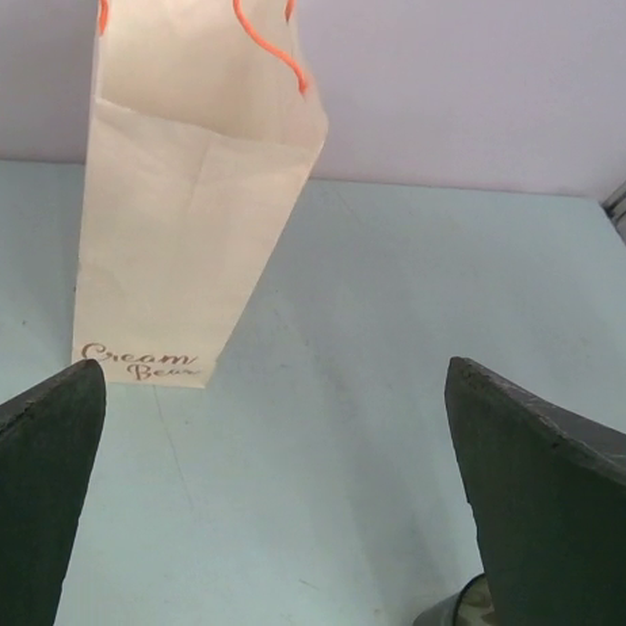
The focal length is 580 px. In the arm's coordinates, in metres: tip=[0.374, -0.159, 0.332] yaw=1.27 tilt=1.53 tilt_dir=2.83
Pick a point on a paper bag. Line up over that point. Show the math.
Paper bag: at (164, 293)
Spot straight below the gripper: (142, 600)
Error right in the picture ≈ -0.021 m, after correcting for the viewing angle (in raw pixels, the point is right of the landing spot)
Error up in the picture ≈ 0.162 m
Picture right, in the arm's axes = (cos(yaw), sin(yaw)) = (cos(1.27), sin(1.27)) = (0.296, 0.955)
Picture up, in the arm's axes = (-sin(yaw), cos(yaw)) = (-0.955, 0.296)
Move = error right · picture right + error up · picture up = -0.021 · (0.296, 0.955) + 0.162 · (-0.955, 0.296) = (-0.161, 0.028) m
New position = tip + move = (0.374, -0.159) + (-0.161, 0.028) = (0.213, -0.131) m
Length of the move = √((-0.161)² + 0.028²) = 0.163 m
Lined up to begin with (within 0.02 m)? 0.163 ≥ 0.02, so no
